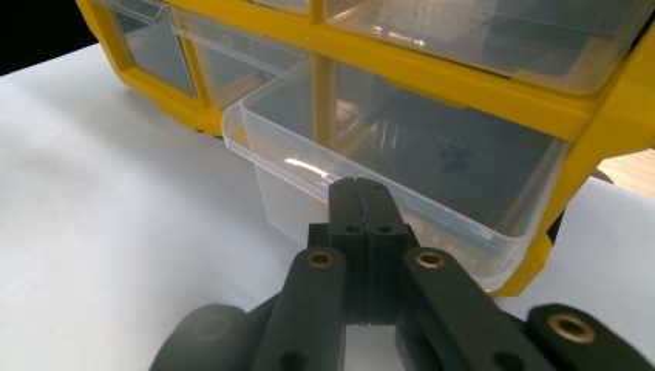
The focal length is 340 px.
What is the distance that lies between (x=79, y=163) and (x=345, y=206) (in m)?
0.270

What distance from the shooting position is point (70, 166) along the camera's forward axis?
265mm

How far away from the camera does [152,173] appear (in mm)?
259

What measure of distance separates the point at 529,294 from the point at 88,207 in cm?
29.0

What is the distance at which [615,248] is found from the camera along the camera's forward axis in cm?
21.0

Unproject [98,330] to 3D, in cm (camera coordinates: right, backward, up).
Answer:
(-12.2, -17.7, -7.8)

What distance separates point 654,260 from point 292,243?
0.727 feet

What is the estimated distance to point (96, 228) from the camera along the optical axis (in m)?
0.223

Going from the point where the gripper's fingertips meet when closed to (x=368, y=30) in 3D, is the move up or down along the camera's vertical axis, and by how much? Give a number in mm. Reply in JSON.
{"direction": "up", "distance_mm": 73}

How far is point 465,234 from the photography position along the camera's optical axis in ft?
0.311

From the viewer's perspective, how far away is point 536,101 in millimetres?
114

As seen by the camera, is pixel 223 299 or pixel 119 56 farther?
pixel 119 56

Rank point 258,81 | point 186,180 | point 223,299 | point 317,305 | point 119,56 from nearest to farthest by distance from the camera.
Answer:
point 317,305, point 223,299, point 258,81, point 186,180, point 119,56

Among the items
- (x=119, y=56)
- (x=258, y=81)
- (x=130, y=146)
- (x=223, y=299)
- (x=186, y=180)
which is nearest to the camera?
(x=223, y=299)

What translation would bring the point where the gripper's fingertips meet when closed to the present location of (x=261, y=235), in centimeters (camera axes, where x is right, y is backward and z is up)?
(-5.1, -10.6, -2.7)

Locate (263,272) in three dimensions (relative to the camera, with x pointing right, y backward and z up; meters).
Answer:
(-0.038, -0.200, -0.053)

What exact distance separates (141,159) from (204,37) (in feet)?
0.399

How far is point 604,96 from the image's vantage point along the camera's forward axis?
102mm

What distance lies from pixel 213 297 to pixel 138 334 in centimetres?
4.1

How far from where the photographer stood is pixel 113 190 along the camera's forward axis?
247 mm

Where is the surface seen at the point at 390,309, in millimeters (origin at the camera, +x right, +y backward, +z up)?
(15, -81, -30)

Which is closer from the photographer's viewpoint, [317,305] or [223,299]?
[317,305]

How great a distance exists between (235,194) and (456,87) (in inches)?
6.69

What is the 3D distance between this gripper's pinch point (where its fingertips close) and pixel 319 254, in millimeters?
42

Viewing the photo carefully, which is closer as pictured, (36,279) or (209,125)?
(36,279)

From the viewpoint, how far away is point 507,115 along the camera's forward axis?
122 millimetres

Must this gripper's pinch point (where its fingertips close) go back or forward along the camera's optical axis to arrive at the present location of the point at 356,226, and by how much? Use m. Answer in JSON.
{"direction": "back", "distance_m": 0.030}
